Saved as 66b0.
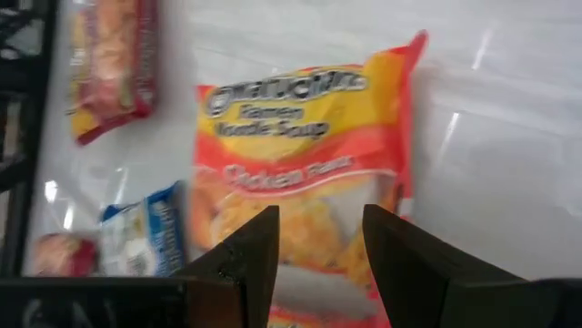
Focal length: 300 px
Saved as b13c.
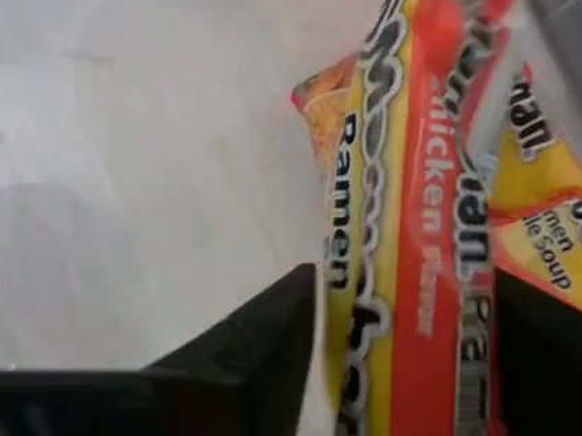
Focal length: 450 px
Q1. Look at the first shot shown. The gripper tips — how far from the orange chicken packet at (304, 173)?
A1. 1.7 inches

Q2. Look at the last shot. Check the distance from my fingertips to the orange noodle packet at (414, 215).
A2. 1.5 inches

